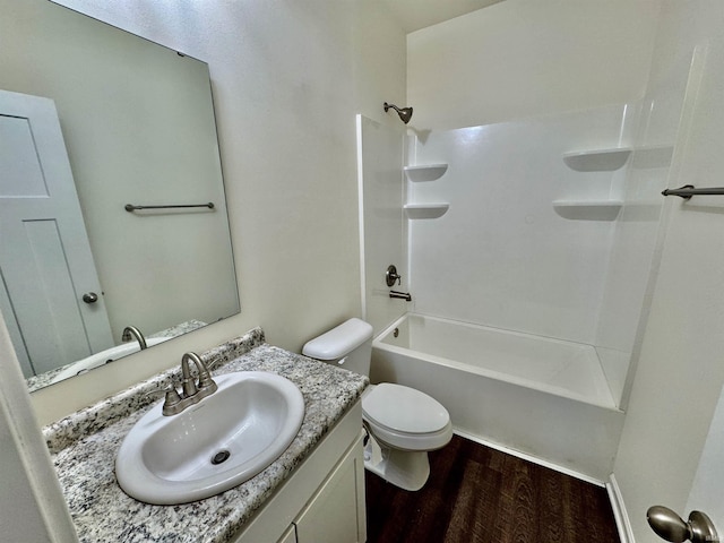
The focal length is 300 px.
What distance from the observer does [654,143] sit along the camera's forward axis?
133cm

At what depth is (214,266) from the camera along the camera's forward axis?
1.07 m

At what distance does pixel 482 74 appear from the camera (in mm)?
2023

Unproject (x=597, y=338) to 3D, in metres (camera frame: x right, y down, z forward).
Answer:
(1.55, 0.44, 1.95)

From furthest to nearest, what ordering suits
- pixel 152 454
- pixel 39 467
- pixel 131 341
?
1. pixel 131 341
2. pixel 152 454
3. pixel 39 467

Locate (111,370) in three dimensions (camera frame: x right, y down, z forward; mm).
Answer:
(-696, 275, 823)

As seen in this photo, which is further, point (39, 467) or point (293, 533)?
point (293, 533)

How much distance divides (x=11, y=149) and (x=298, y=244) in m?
0.89

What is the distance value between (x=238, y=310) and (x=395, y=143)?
163cm

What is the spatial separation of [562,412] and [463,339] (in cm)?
91

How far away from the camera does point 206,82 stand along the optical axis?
0.98m

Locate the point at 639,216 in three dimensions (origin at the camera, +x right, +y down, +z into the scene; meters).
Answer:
(1.36, -0.27, 1.45)

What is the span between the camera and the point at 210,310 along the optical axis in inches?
41.8

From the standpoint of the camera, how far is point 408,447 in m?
1.37

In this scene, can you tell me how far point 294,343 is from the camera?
1.43 meters

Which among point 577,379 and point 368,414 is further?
point 577,379

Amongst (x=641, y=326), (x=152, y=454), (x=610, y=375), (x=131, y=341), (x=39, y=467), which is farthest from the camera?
(x=610, y=375)

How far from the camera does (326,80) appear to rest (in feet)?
4.77

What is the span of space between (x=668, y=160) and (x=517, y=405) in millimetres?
1307

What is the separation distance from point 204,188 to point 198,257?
0.78ft

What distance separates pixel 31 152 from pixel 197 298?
0.54 metres

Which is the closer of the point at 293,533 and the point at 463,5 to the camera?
the point at 293,533

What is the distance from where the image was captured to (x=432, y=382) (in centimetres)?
185
